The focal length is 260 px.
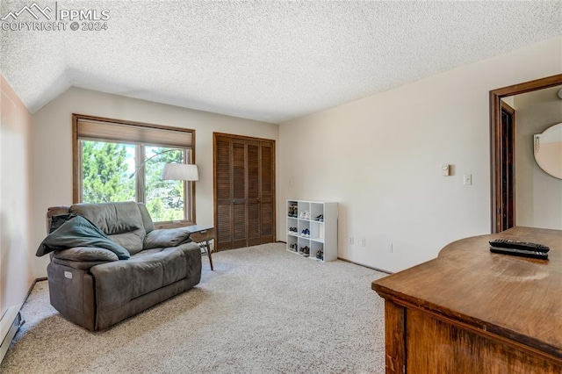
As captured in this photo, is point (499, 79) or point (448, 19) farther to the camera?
point (499, 79)

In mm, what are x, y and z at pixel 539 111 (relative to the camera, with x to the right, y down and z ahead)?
(3095, -898, 3150)

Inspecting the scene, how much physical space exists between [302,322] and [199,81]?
9.35 feet

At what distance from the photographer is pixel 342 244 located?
4.15m

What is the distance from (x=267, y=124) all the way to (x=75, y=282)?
4.06m

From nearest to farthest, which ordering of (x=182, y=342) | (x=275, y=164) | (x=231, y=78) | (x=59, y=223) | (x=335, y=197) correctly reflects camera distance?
(x=182, y=342) → (x=59, y=223) → (x=231, y=78) → (x=335, y=197) → (x=275, y=164)

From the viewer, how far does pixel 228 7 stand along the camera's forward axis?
6.09 feet

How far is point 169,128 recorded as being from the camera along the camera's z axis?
163 inches

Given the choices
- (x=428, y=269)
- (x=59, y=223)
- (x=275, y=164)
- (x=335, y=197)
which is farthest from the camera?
(x=275, y=164)

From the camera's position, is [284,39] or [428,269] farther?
[284,39]

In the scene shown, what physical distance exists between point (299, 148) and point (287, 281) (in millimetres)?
2613

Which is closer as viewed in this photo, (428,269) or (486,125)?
(428,269)

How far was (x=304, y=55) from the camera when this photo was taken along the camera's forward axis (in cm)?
257

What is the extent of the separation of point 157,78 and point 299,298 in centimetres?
294

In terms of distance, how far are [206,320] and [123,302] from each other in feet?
2.27

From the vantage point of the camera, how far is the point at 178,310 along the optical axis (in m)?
2.44

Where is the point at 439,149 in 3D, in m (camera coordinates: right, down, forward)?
(1.82, -0.43, 3.03)

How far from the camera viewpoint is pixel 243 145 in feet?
16.4

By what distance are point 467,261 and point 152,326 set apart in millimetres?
2286

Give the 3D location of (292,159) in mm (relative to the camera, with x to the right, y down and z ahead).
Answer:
(231, -540, 5137)

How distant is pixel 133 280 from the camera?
2230mm

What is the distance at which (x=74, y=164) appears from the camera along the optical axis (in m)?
3.36

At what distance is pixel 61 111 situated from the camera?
10.8 feet
